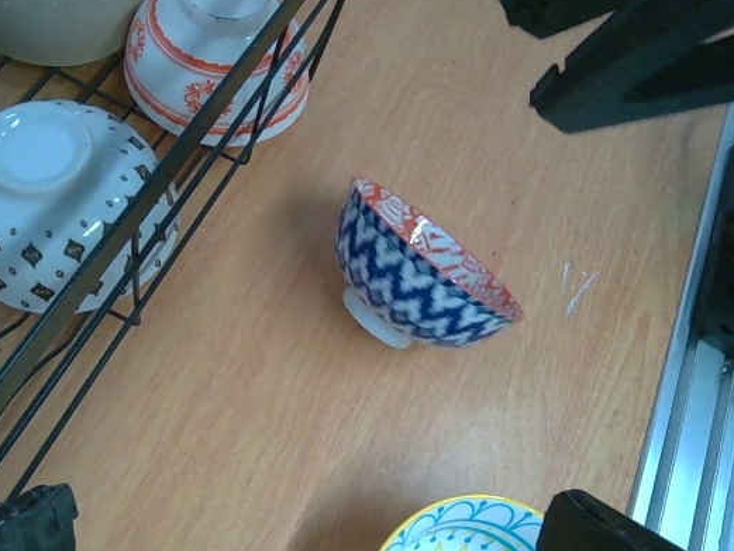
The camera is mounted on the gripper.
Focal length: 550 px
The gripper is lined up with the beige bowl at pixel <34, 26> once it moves 6.1 in to the left and 3.5 in up.
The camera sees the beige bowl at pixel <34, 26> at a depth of 12.0 in.
